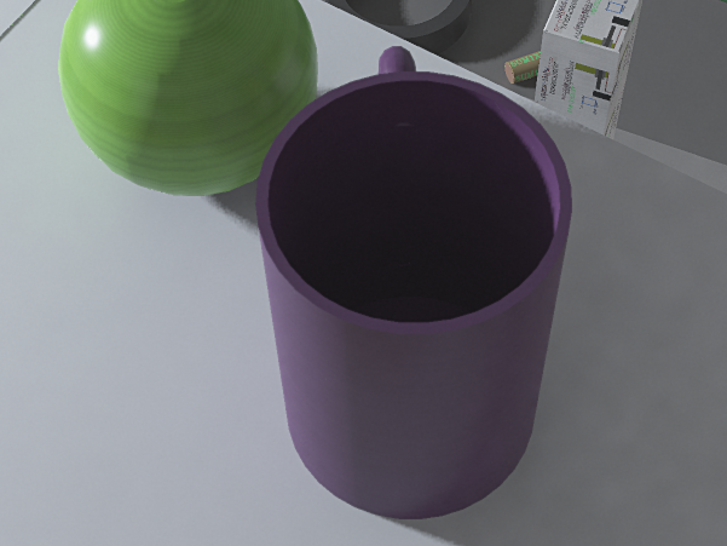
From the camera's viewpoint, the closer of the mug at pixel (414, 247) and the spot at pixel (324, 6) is the mug at pixel (414, 247).
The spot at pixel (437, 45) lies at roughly 93.6 centimetres from the camera.
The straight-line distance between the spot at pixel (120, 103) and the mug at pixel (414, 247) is 9.8 centimetres.
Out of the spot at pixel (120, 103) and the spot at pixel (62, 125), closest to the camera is the spot at pixel (120, 103).
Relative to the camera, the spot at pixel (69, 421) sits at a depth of 45.3 centimetres.
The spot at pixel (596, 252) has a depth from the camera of 48.0 centimetres.
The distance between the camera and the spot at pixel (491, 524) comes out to 43.2 centimetres.
